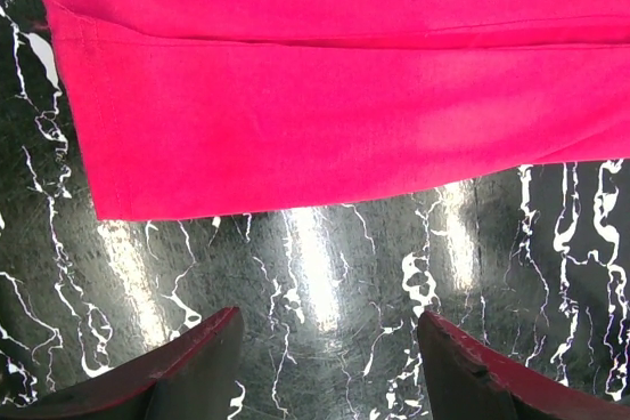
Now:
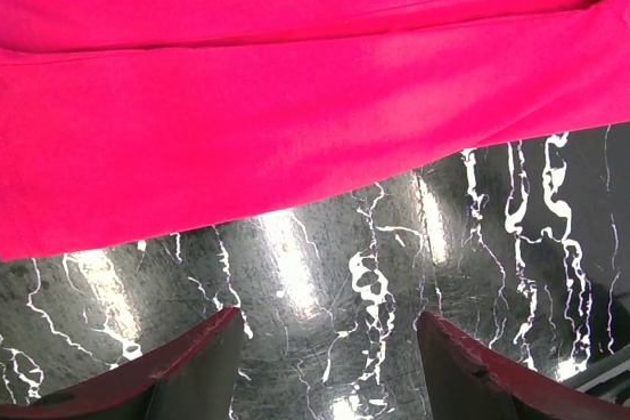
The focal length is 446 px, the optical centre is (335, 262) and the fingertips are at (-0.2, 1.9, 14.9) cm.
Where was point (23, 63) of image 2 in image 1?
[146, 44]
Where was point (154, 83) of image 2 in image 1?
[249, 74]
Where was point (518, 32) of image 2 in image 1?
[585, 59]
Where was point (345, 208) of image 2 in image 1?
[405, 208]
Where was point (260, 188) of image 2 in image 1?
[330, 180]
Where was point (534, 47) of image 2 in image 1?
[599, 75]
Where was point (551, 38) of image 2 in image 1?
[616, 68]
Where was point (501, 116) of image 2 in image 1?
[560, 137]
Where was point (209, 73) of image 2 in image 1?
[296, 69]
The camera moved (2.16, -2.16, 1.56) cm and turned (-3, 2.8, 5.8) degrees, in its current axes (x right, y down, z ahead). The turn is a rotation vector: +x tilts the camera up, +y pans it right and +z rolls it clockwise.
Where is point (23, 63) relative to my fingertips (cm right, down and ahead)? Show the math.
In image 1: (146, 44)
Lens distortion: small
Corrected for the turn = (146, 44) rotated by (3, -2.8, -5.8) degrees = (91, 31)
Parallax in x = 91 - 23 = 68 px
Pixels from centre = 91 - 335 = -244 px
Depth = (focal length * move right - pixels from centre * move ahead) / parallax = (446 * 2.16 - (-244) * 1.56) / 68 = (963.36 - (-380.64)) / 68 = 1344 / 68 = 19.8 cm
Right of the camera: about -14.1 cm
Down from the camera: about -8.9 cm
Offset = (right, down, depth) - fingertips = (-14.1, -8.9, 19.8) - (-0.2, 1.9, 14.9) = (-13.9, -10.8, 4.9) cm
Between the fingers? no
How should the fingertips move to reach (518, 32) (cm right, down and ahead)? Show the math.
In image 1: (585, 59)
Lens distortion: small
Corrected for the turn = (585, 59) rotated by (3, -2.8, -5.8) degrees = (541, 12)
Parallax in x = 541 - 518 = 23 px
Pixels from centre = 541 - 335 = 206 px
Depth = (focal length * move right - pixels from centre * move ahead) / parallax = (446 * 2.16 - 206 * 1.56) / 23 = (963.36 - 321.36) / 23 = 642 / 23 = 27.9 cm
Right of the camera: about 11.6 cm
Down from the camera: about -14.5 cm
Offset = (right, down, depth) - fingertips = (11.6, -14.5, 27.9) - (-0.2, 1.9, 14.9) = (11.8, -16.4, 13.0) cm
Between the fingers? no
